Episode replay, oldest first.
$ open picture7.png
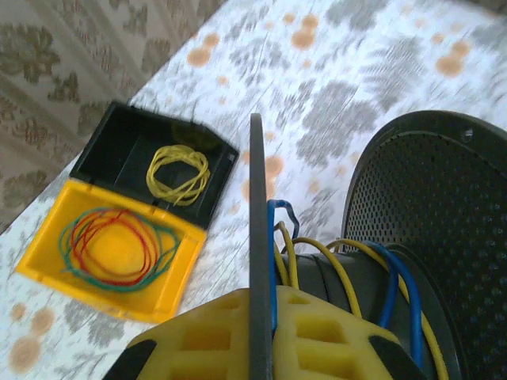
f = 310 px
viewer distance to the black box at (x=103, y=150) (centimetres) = 41.6
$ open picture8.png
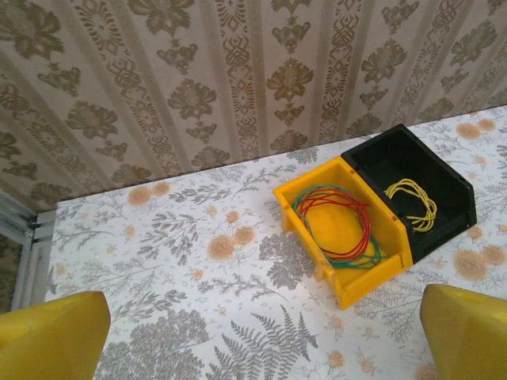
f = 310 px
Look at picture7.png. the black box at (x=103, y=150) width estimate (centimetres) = 11.5
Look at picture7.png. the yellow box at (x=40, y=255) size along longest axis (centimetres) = 18.2
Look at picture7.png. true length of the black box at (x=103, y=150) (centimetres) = 18.4
